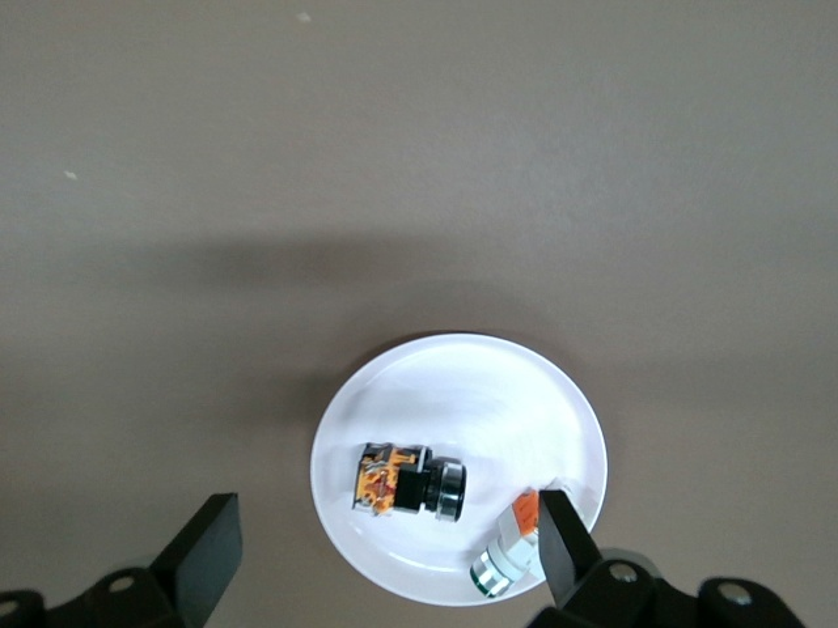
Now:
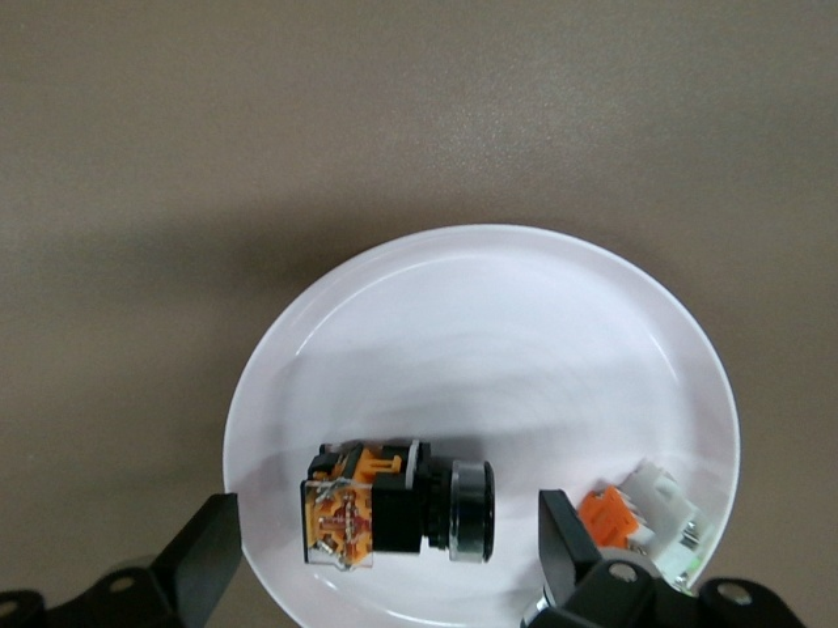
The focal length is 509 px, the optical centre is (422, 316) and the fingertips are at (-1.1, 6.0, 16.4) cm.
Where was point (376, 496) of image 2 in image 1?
[401, 474]
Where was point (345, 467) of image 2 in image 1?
[382, 456]
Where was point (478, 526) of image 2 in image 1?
[454, 500]
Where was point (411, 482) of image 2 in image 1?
[421, 469]
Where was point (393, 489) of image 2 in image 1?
[411, 471]
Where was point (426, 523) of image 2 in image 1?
[425, 495]
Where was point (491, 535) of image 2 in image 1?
[460, 508]
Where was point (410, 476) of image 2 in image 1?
[420, 466]
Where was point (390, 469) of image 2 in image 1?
[409, 461]
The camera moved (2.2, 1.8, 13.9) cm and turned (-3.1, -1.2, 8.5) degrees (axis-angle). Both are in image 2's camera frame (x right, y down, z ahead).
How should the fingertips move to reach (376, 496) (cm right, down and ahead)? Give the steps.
In image 1: (401, 474)
Lens distortion: small
With the camera's turn undone = (401, 474) rotated by (3.1, 1.2, -8.5) degrees = (433, 445)
Disparity in x = 433 - 376 = 57 px
Pixels from centre = 433 - 422 = 11 px
Depth = (focal length * move right - pixels from centre * move ahead) / disparity = (509 * 2.2 - 11 * 13.9) / 57 = (1119.8 - 152.9) / 57 = 966.9 / 57 = 17.0 cm
Right of the camera = (x - centre x) * depth / focal length = (376 - 422) * 17.0 / 509 = -1.5 cm
Down from the camera = (y - centre y) * depth / focal length = (496 - 316) * 17.0 / 509 = 6.0 cm
Offset = (right, down, depth) - fingertips = (-1.5, 6.0, 17.0) - (-1.1, 6.0, 16.4) = (-0.4, 0.0, 0.6) cm
If I closed now, would that point be between the fingertips? maybe
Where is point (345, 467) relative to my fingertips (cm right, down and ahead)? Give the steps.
In image 1: (382, 456)
Lens distortion: small
With the camera's turn undone = (382, 456) rotated by (3.1, 1.2, -8.5) degrees = (412, 430)
Disparity in x = 412 - 345 = 67 px
Pixels from centre = 412 - 422 = -10 px
Depth = (focal length * move right - pixels from centre * move ahead) / disparity = (509 * 2.2 - (-10) * 13.9) / 67 = (1119.8 - (-139)) / 67 = 1258.8 / 67 = 18.8 cm
Right of the camera = (x - centre x) * depth / focal length = (345 - 422) * 18.8 / 509 = -2.8 cm
Down from the camera = (y - centre y) * depth / focal length = (467 - 316) * 18.8 / 509 = 5.6 cm
Offset = (right, down, depth) - fingertips = (-2.8, 5.6, 18.8) - (-1.1, 6.0, 16.4) = (-1.7, -0.4, 2.4) cm
If I closed now, would that point be between the fingertips? no
